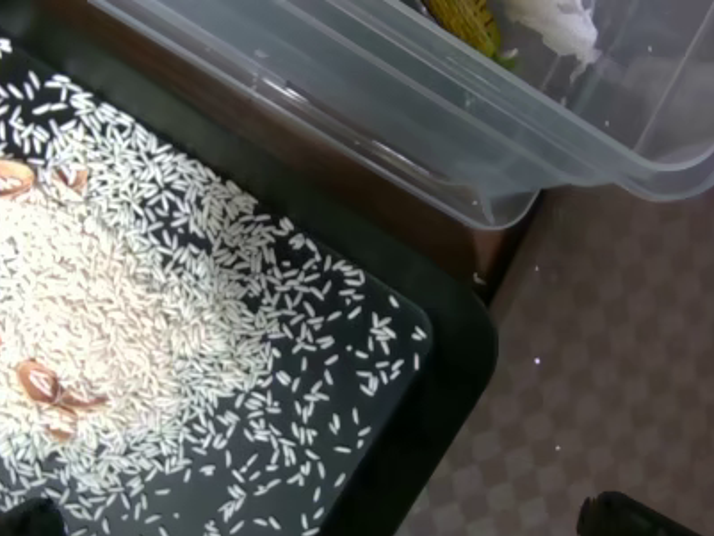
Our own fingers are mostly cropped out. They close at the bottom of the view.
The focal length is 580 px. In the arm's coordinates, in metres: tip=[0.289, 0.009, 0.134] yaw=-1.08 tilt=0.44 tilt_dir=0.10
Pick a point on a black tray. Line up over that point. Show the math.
Black tray: pixel (389, 479)
Spot straight below the gripper: (255, 386)
Offset right in the picture ≈ 0.054 m
Offset up in the picture ≈ -0.038 m
Picture right, in the arm's axes = (cos(yaw), sin(yaw)) = (cos(-1.08), sin(-1.08)) = (0.471, -0.882)
Picture up, in the arm's axes = (-sin(yaw), cos(yaw)) = (0.882, 0.471)
Move = offset right × picture right + offset up × picture up = 0.054 × (0.471, -0.882) + (-0.038) × (0.882, 0.471) = (-0.008, -0.066) m
Goal = tip + move = (0.289, 0.009) + (-0.008, -0.066) = (0.281, -0.057) m
Distance to move = √((-0.008)² + (-0.066)²) = 0.066 m
Lined up to begin with (within 0.02 m)? 0.066 ≥ 0.02, so no
